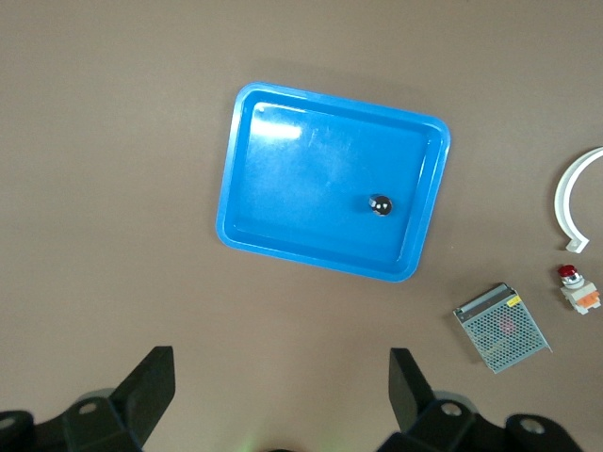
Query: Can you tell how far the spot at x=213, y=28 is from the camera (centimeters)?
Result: The spot at x=213, y=28 sits about 56.5 cm away.
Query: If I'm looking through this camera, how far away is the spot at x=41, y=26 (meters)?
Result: The depth is 0.578 m.
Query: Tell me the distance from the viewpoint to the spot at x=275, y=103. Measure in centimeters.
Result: It's roughly 57.5 cm from the lens.
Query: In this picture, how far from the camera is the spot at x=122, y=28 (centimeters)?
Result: The camera is 57.2 cm from the spot at x=122, y=28.
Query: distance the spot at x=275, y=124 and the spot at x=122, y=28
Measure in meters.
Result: Around 0.285 m, point to point.
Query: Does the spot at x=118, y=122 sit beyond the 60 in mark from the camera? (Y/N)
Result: N
